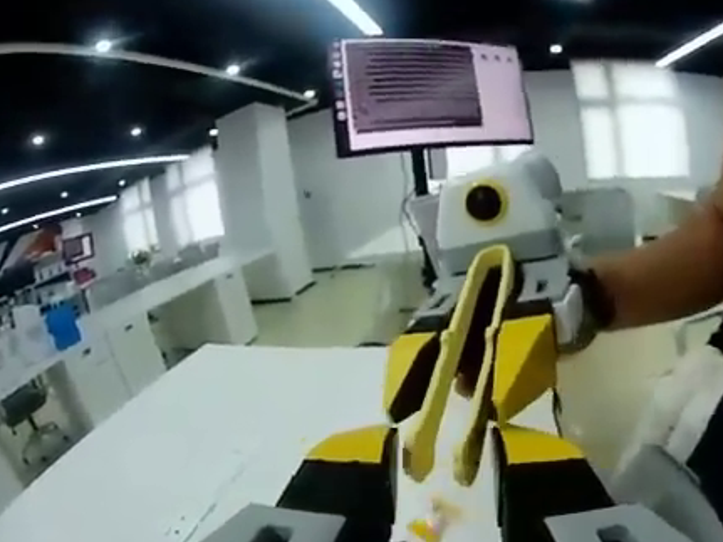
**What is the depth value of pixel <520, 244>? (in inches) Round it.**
I'd say 8 inches.

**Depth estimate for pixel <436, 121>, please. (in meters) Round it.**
About 0.89 meters.

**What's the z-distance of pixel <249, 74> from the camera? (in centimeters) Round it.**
Depth: 353 centimeters.

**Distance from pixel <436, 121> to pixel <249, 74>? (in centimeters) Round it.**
Close to 358 centimeters.

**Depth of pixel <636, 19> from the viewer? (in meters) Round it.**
It's 2.24 meters away.

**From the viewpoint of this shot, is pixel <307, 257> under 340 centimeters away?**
No.

